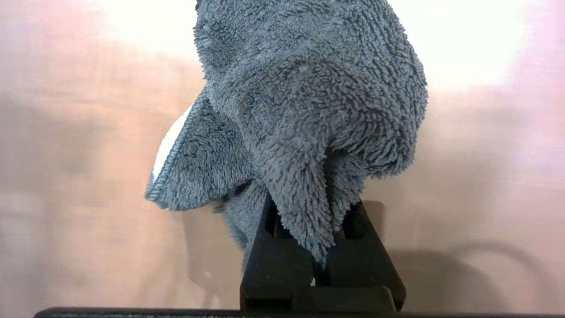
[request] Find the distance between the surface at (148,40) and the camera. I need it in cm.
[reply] 15.7 centimeters.
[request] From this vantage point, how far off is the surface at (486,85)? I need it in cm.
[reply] 12.9 centimeters.
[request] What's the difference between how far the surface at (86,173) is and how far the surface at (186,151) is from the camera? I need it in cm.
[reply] 4.4 centimeters.
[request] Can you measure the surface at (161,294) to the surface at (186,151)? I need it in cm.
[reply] 11.9 centimeters.
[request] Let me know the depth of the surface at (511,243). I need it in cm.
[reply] 15.0 centimeters.
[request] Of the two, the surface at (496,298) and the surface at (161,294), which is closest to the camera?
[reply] The surface at (496,298).
